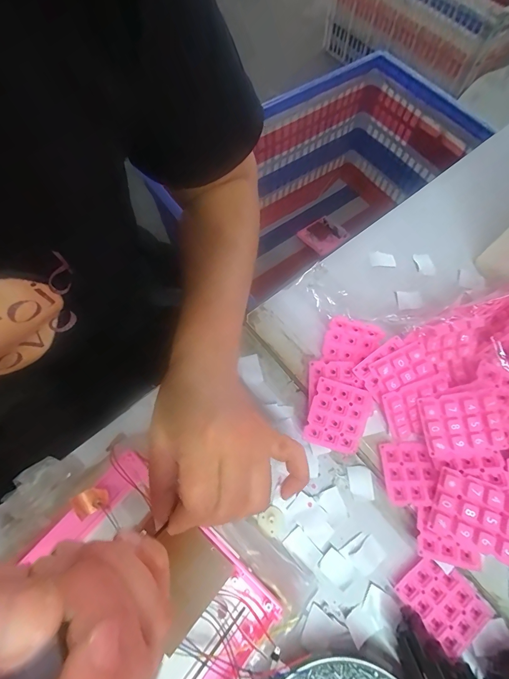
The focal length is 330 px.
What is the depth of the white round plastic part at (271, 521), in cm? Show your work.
Edge pixels: (261, 512), (278, 537)
Actual size: about 2.6 cm
Apparent size = sqrt((278 - 261)^2 + (537 - 512)^2) = 30 px
Distance = focal length * actual size / apparent size = 330 * 2.6 / 30 = 28.6 cm
